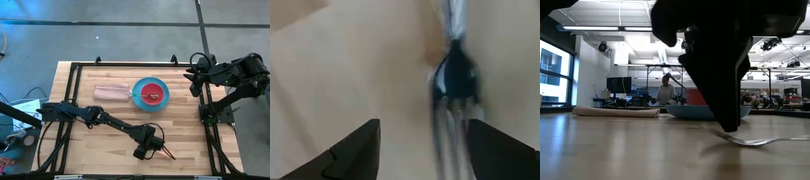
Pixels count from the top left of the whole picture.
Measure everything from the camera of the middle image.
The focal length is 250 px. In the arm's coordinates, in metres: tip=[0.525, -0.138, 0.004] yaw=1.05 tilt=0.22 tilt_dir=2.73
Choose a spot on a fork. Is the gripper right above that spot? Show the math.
Fork: pixel (454, 91)
Going straight down, the gripper lands at: (428, 129)
Offset right in the image ≈ 0.011 m
Offset up in the image ≈ 0.018 m
Image right, in the arm's axes = (cos(yaw), sin(yaw)) = (cos(1.05), sin(1.05)) = (0.498, 0.867)
Image up, in the arm's axes = (-sin(yaw), cos(yaw)) = (-0.867, 0.498)
Move = offset right × image right + offset up × image up = 0.011 × (0.498, 0.867) + 0.018 × (-0.867, 0.498) = (-0.010, 0.019) m
Goal = tip + move = (0.525, -0.138) + (-0.010, 0.019) = (0.515, -0.119) m
Distance to move = √((-0.010)² + 0.019²) = 0.021 m
Lined up (within 0.02 m)? 0.021 ≥ 0.02, so no
